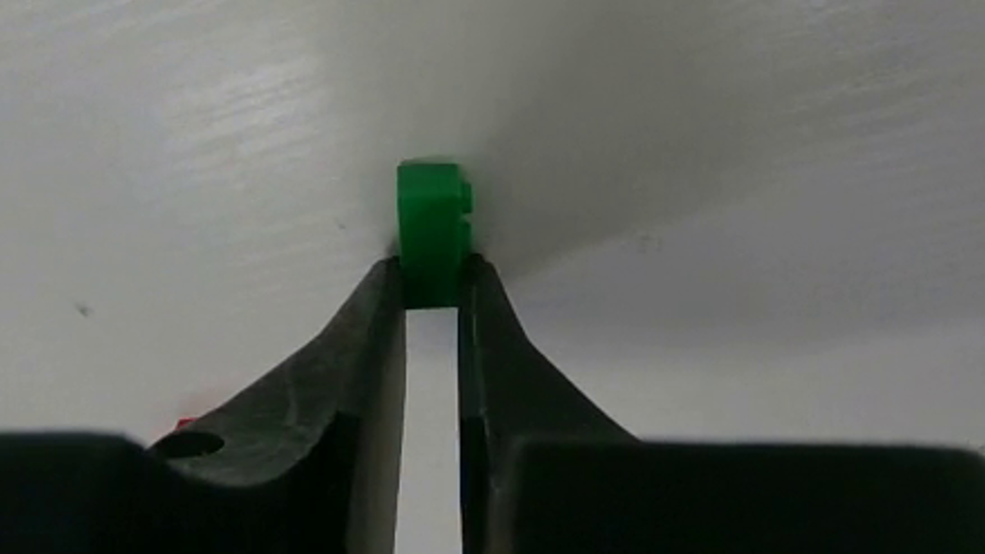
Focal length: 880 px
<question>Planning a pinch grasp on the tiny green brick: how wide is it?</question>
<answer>Approximately 1 cm.</answer>
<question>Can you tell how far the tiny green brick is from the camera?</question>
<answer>Approximately 13 cm.</answer>
